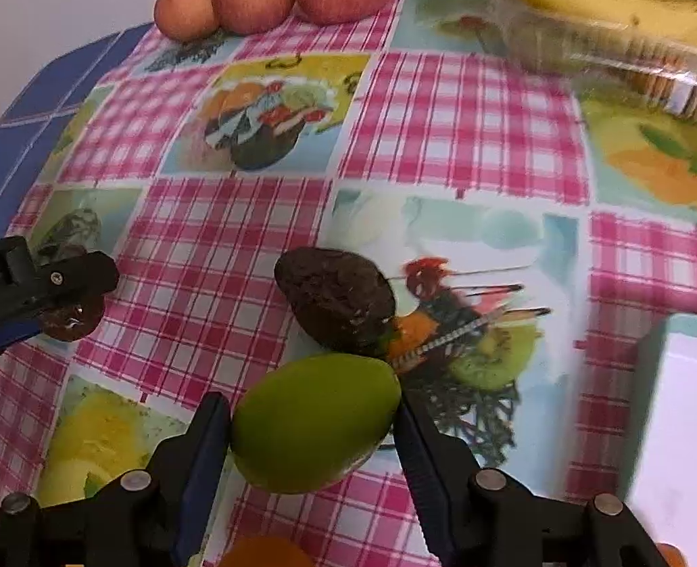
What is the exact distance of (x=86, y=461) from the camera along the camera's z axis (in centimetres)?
16.3

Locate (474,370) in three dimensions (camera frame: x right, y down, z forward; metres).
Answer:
(0.049, 0.033, 0.152)

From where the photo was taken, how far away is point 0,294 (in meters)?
0.075

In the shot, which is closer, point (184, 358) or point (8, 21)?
point (184, 358)

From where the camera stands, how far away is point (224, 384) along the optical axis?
0.169 m

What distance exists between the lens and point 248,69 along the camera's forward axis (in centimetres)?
27.0

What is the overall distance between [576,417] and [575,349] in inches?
1.05

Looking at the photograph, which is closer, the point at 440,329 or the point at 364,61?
the point at 440,329

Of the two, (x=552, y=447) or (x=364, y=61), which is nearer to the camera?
(x=552, y=447)

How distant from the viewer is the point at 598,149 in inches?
6.93

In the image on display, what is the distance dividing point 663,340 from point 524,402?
0.190ft

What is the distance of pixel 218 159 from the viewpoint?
0.228 m

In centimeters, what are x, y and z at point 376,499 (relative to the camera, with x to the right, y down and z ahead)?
(1.2, 7.9, 13.7)

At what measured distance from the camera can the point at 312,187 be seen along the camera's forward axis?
20.2 cm

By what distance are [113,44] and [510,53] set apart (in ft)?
1.494

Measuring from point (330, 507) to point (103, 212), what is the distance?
0.744 ft

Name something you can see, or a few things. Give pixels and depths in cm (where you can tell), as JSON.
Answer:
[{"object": "green mango", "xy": [315, 424], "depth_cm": 10.0}, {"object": "clear plastic box", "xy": [635, 61]}]

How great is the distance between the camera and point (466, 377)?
0.151 metres
